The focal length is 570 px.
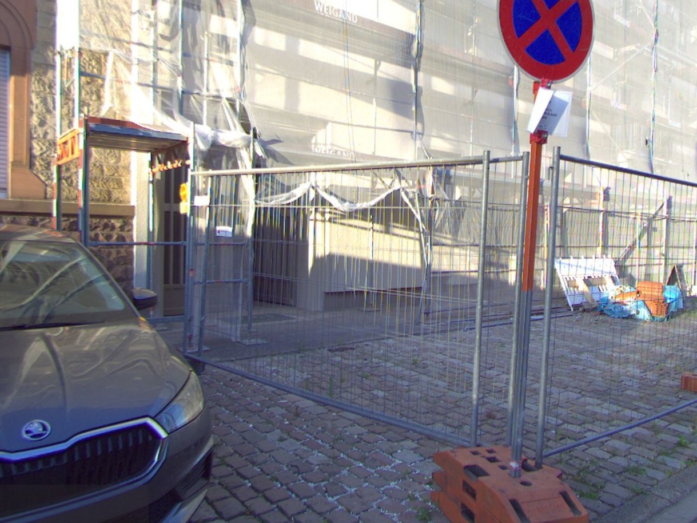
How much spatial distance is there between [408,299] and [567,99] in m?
8.64

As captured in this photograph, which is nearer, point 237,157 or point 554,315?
point 237,157

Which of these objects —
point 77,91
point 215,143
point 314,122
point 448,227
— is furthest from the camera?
point 448,227

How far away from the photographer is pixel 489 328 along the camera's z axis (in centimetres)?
858

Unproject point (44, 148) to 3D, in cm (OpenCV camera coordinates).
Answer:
(-385, -139, 753)

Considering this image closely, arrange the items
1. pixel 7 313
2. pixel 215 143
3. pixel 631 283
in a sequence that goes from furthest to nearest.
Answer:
pixel 631 283
pixel 215 143
pixel 7 313

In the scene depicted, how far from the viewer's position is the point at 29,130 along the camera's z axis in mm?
7454

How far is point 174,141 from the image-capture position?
6995mm

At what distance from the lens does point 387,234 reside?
421 inches

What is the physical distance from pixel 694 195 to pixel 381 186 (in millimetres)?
10553

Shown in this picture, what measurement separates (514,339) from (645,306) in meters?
3.83

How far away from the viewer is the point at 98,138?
22.4 ft

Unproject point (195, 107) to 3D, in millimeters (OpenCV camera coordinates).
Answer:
(-2275, -2223, 8694)

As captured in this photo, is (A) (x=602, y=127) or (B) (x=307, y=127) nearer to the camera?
(B) (x=307, y=127)

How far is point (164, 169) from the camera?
9.04 metres

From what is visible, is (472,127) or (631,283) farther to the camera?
(631,283)

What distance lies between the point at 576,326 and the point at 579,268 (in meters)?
2.56

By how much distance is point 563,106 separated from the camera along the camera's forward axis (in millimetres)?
2758

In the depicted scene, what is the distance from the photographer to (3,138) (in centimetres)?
744

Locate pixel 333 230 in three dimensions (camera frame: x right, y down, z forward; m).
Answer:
(-0.23, -0.52, 9.94)

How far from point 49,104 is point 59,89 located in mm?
484

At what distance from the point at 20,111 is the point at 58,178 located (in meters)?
1.03

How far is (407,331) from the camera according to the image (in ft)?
26.2
